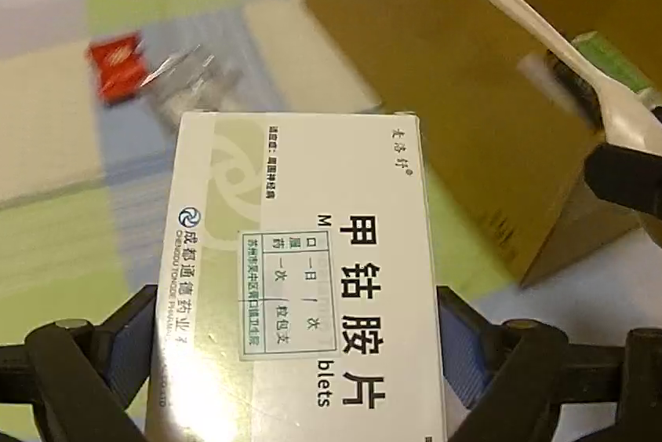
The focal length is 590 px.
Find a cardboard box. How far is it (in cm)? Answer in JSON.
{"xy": [296, 319], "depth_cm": 13.4}
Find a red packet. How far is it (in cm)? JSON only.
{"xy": [118, 61], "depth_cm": 45.0}
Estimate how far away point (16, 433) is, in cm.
25.4
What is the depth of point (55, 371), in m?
0.08
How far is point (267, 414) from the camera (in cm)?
12.2
